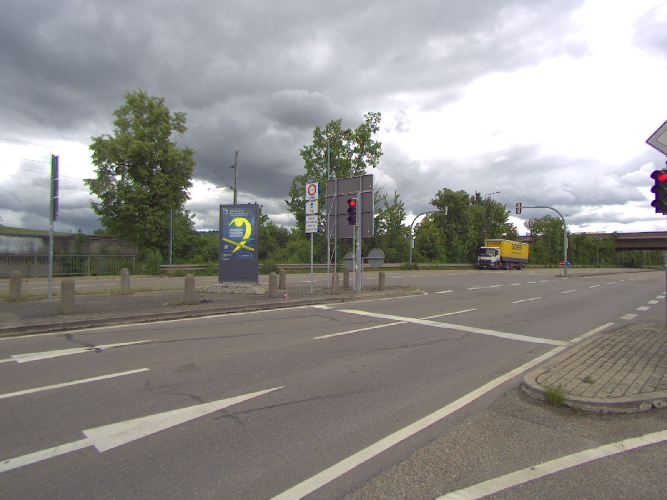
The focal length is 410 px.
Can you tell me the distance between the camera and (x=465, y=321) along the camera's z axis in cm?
913

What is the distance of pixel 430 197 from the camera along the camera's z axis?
55448 mm

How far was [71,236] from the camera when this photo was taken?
25698 millimetres

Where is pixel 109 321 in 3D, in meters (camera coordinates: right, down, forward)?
(-4.45, 1.36, 7.97)

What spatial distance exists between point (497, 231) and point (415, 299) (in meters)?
58.5

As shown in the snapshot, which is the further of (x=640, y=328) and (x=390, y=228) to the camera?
(x=390, y=228)

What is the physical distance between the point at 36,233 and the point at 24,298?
1813 cm

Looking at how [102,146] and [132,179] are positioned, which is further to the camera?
[132,179]

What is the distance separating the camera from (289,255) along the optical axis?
32423mm

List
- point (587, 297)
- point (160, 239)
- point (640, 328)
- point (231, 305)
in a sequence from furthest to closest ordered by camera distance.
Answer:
point (160, 239) → point (587, 297) → point (231, 305) → point (640, 328)

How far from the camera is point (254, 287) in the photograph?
13159 mm

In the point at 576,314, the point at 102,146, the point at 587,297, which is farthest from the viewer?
the point at 102,146

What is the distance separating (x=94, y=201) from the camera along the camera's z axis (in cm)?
2365

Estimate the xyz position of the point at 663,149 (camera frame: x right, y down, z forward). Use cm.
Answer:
(719, -211, 930)

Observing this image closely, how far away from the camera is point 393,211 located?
156 ft

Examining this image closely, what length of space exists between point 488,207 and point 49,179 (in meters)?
63.9

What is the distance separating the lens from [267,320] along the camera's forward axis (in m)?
8.67

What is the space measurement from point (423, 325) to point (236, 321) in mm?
3849

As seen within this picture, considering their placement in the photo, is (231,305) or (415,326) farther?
(231,305)

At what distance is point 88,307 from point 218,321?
119 inches

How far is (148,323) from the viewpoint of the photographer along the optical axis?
7914 millimetres

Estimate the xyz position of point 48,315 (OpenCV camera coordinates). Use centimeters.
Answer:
(-545, 121, 761)

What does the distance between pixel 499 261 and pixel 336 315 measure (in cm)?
5544
